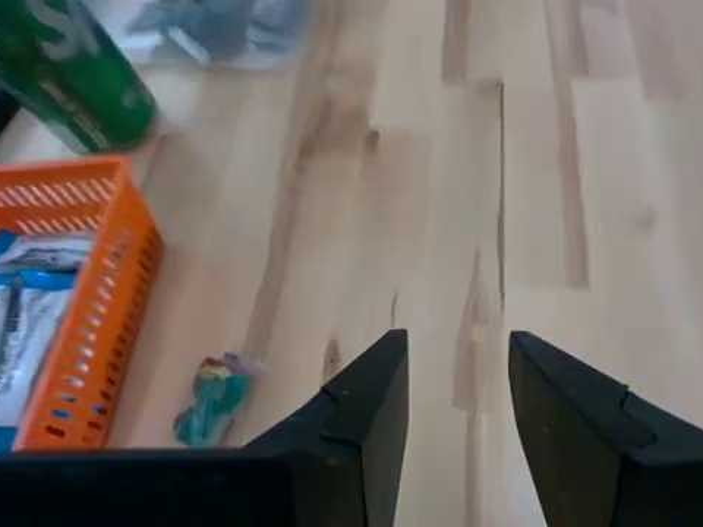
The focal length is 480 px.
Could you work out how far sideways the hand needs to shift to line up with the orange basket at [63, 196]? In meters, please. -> 0.20 m to the left
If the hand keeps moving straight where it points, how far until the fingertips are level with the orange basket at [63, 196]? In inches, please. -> 6 in
